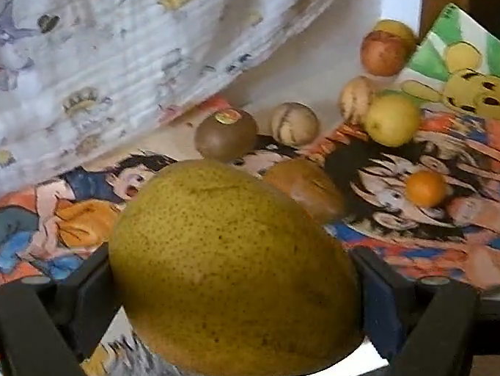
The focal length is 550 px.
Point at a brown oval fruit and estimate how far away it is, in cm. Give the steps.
Position in the image: (302, 178)
Edge pixels: (278, 163), (343, 213)
Size in the image = √((343 - 278)² + (213 - 163)²) = 82 px
Physical size ≈ 6.6 cm
Depth = focal length × physical size / size in the image = 550 × 6.6 / 82 = 44.3 cm
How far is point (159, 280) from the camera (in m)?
0.116
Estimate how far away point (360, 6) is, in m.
0.783
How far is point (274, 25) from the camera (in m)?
0.603
